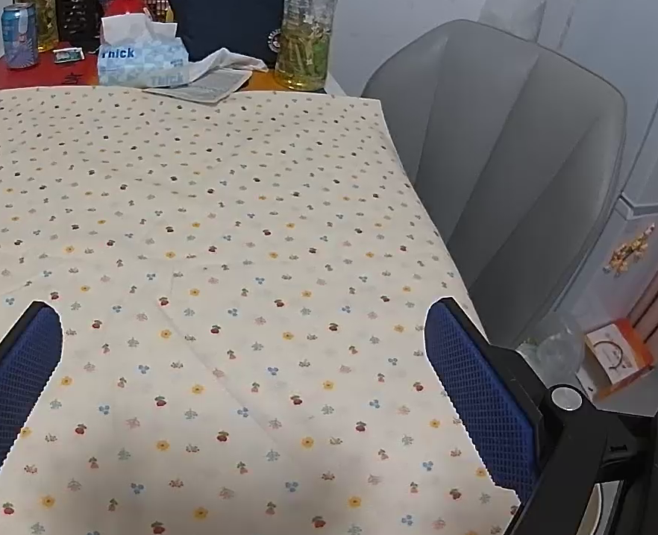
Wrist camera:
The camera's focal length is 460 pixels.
Question: What's the z-distance of the point at (565,476) from the camera (m)?
Answer: about 0.061 metres

Question: What's the z-distance of the point at (546,127) from the camera (m)?
Answer: about 0.636 metres

Question: What's the z-distance of the point at (266,280) from the camera (m)?
Answer: about 0.377 metres

